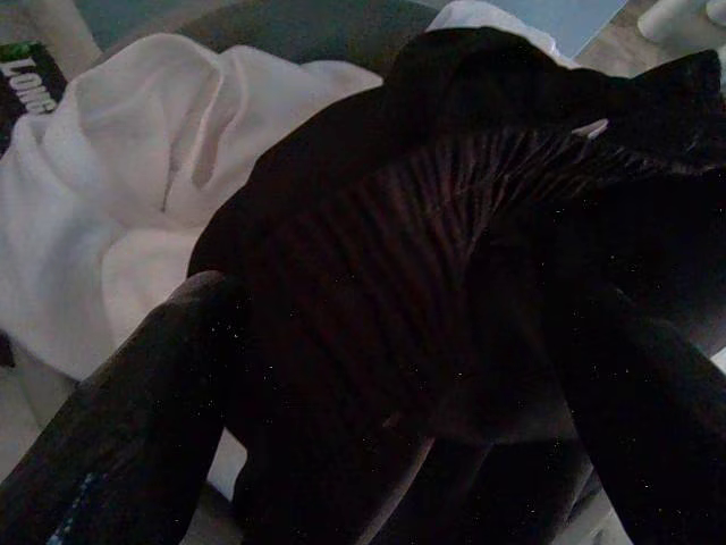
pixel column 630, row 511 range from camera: 7.0 cm
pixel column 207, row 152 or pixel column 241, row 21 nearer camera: Pixel column 207, row 152
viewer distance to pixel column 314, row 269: 10.1 cm
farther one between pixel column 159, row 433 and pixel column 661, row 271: Pixel column 661, row 271
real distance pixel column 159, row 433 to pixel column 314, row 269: 4.8 cm
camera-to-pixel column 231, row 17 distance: 23.3 cm
